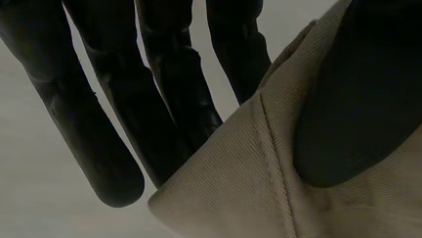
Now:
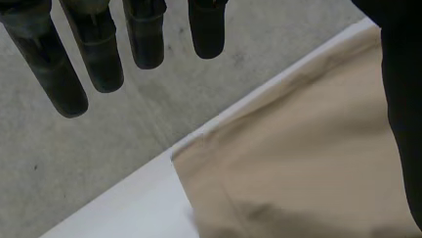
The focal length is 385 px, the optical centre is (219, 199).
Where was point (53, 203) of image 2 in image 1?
out of view
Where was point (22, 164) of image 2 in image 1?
[144, 207]
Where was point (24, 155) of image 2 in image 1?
[146, 198]
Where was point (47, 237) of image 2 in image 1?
out of view
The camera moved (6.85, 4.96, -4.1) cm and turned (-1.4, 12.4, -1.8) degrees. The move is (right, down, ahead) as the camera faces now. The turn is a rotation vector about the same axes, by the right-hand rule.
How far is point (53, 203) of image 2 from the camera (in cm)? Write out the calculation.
Match in image 1: out of view, so can't triangulate
Estimated depth ≈ 65.7 cm
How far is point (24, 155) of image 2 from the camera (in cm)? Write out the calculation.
Match in image 1: (146, 198)
Lens distortion: small
With the camera's turn undone = (146, 198) rotated by (1.4, -12.4, 1.8) degrees = (55, 184)
Disparity in x = 55 - 24 = 31 px
Pixels from centre = 55 - 219 = -164 px
Depth = (focal length * move right - pixels from centre * move ahead) / disparity = (385 * 6.85 - (-164) * (-4.1)) / 31 = (2637.25 - 672.4) / 31 = 1964.85 / 31 = 63.4 cm
